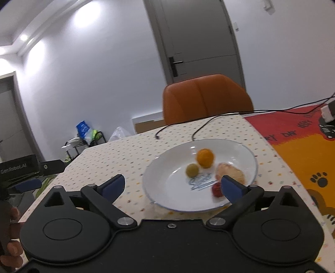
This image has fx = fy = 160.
The small red fruit at column 216, row 189 sits 9 inches from the camera.
From the image, the width of the greenish fruit at column 192, row 171 is estimated at 1 inch.
A straight line from the small red fruit at column 216, row 189 to the greenish fruit at column 192, row 171 would be 3 inches long.
